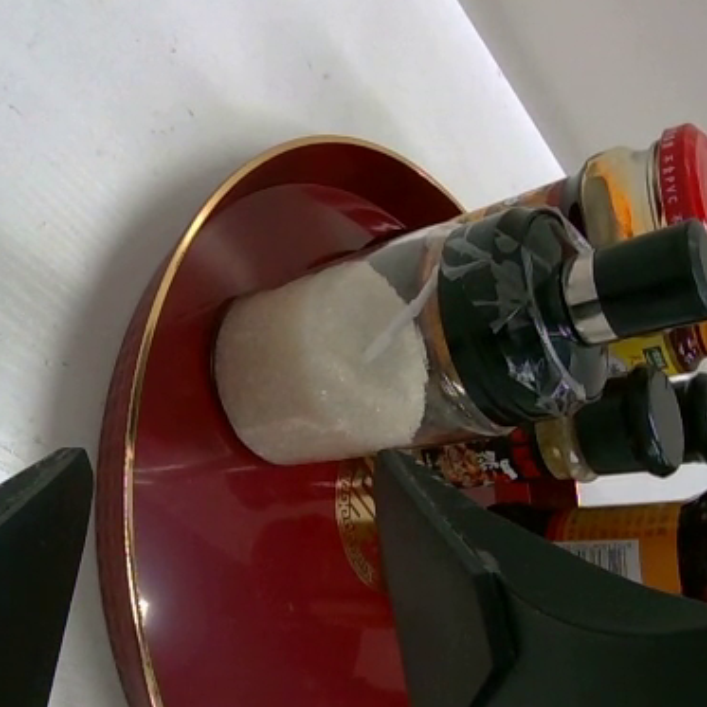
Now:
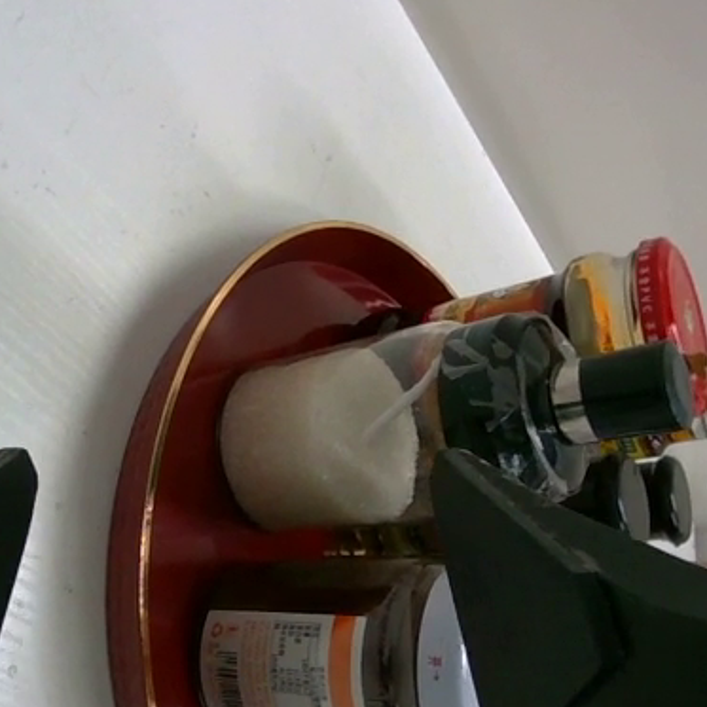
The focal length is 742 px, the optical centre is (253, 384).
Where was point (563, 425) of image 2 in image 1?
[579, 325]
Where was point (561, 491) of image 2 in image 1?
[579, 397]
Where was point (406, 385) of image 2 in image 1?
[407, 298]
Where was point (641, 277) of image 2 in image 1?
[665, 167]
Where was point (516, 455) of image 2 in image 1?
[526, 359]
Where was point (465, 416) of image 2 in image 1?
[469, 320]
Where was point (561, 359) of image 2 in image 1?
[575, 253]
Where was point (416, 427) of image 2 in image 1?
[423, 343]
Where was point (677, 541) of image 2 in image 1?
out of view
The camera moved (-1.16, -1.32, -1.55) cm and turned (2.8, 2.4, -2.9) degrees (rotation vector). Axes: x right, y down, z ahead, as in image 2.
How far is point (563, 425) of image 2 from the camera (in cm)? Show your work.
Match in image 1: (579, 325)
Lens distortion: small
Corrected for the turn = (579, 325) rotated by (-2.8, -2.4, 2.9) degrees = (544, 378)
Shift in y = 378 - 425 = -47 px
Pixels from centre = 378 - 384 = -6 px
Depth = (focal length * move down - pixels from centre * move ahead) / shift = (742 * (-1.32) - (-6) * (-1.55)) / (-47) = (-979.44 - 9.3) / (-47) = -988.74 / (-47) = 21.0 cm
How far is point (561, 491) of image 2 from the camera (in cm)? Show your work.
Match in image 1: (579, 397)
Lens distortion: small
Corrected for the turn = (579, 397) rotated by (-2.8, -2.4, 2.9) degrees = (541, 448)
Shift in y = 448 - 491 = -43 px
Pixels from centre = 448 - 384 = 64 px
Depth = (focal length * move down - pixels from centre * move ahead) / shift = (742 * (-1.32) - 64 * (-1.55)) / (-43) = (-979.44 - (-99.2)) / (-43) = -880.24 / (-43) = 20.5 cm
